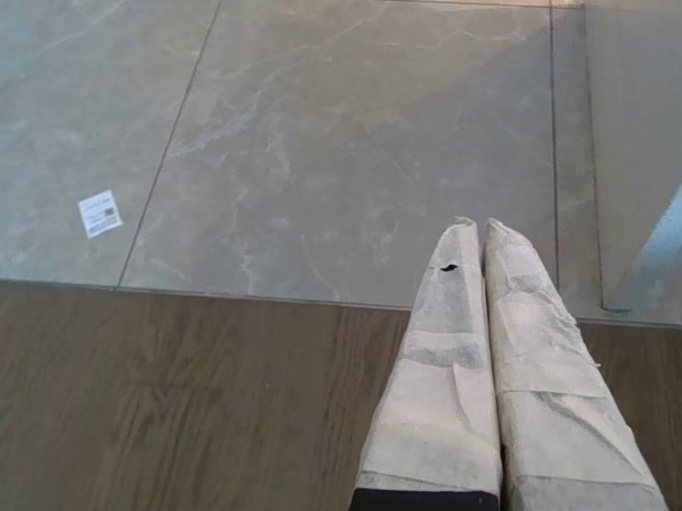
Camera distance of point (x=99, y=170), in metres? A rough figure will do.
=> It's 1.01 m away.
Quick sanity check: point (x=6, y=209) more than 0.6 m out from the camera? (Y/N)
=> Y
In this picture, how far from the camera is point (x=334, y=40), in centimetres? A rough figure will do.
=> About 111 cm from the camera.
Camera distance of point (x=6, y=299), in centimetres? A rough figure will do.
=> 91 cm, roughly.
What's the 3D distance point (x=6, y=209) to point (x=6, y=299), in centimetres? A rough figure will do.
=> I'd say 16 cm.
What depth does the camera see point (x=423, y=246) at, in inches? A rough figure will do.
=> About 34 in from the camera.
